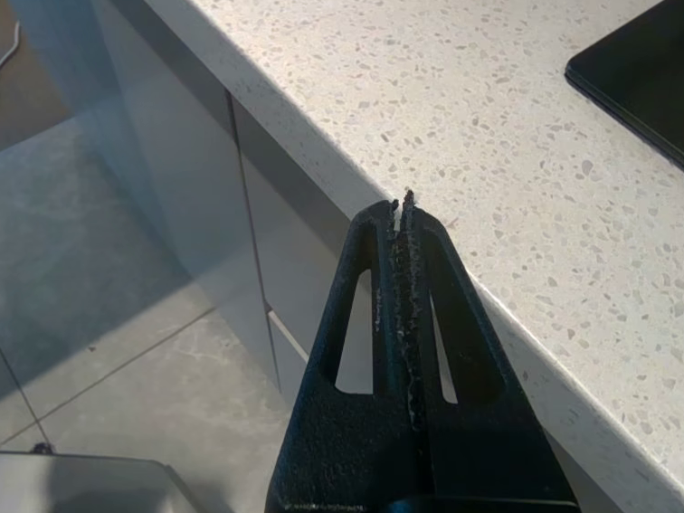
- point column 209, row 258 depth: 31.2 in
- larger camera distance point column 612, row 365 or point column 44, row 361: point column 44, row 361
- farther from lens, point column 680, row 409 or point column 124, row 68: point column 124, row 68
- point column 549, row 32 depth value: 10.7 in
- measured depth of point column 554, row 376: 7.7 in
